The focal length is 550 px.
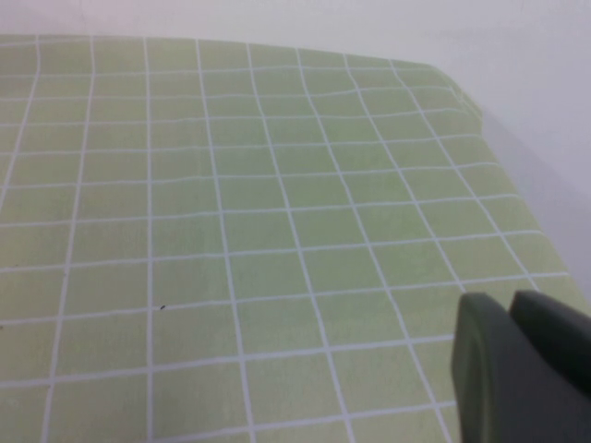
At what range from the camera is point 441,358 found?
313mm

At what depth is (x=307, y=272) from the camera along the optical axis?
348mm

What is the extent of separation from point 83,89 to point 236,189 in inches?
7.31

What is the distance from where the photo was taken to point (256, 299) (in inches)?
12.99

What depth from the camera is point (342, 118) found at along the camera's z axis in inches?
18.95

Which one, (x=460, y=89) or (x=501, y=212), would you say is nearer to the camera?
(x=501, y=212)

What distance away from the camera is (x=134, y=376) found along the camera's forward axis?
11.34 inches

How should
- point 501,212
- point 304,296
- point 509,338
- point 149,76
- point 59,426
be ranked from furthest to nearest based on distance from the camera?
point 149,76 → point 501,212 → point 304,296 → point 59,426 → point 509,338

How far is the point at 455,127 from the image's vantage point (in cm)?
48.7

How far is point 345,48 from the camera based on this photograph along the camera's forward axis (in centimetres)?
55.2

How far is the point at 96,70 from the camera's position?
0.51m

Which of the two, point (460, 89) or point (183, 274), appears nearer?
point (183, 274)

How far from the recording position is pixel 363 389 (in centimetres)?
29.4

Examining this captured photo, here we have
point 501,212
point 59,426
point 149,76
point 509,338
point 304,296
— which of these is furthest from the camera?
point 149,76

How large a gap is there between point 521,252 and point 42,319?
0.998 feet

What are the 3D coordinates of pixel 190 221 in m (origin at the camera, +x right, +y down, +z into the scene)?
(-0.065, -0.004, 0.373)

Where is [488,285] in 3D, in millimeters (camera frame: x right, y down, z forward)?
(128, 37, 355)

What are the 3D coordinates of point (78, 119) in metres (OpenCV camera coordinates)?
(-0.168, -0.087, 0.451)

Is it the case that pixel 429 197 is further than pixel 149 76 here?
No

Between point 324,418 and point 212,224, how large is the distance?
0.15 m

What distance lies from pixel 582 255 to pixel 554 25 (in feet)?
1.02

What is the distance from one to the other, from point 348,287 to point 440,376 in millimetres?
74

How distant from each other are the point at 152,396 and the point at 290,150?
0.23 m
